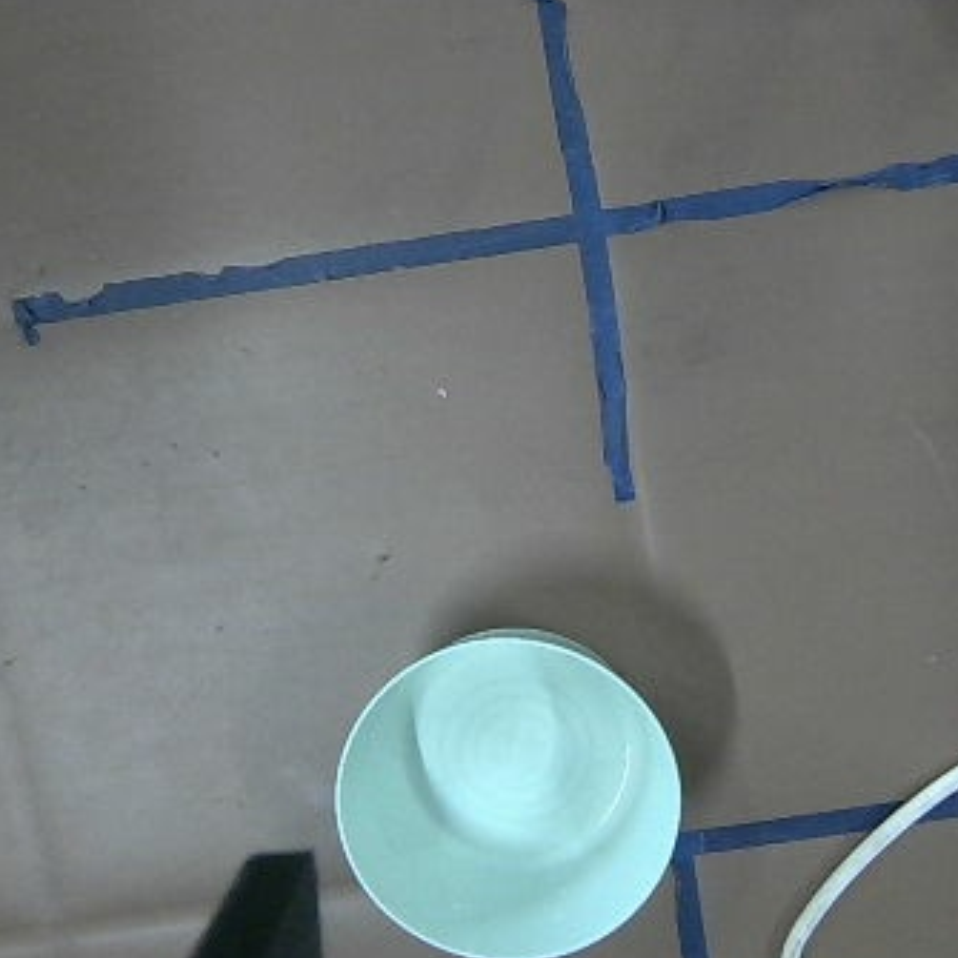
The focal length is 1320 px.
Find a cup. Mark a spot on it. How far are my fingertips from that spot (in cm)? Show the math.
Where the fingertips would meet: at (718, 885), depth: about 16.0 cm
Cup: at (507, 805), depth: about 49.6 cm
Ahead = object depth - fingertip depth = 49.6 - 16.0 = 33.6 cm
Right of the fingertips: about -5.7 cm
Down from the fingertips: about 9.7 cm
Straight-line distance = sqrt(ahead^2 + right^2 + down^2) = sqrt(33.6^2 + (-5.7)^2 + 9.7^2) = 35.4 cm
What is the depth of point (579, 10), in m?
0.45
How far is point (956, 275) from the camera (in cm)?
46.8
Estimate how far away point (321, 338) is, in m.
0.47
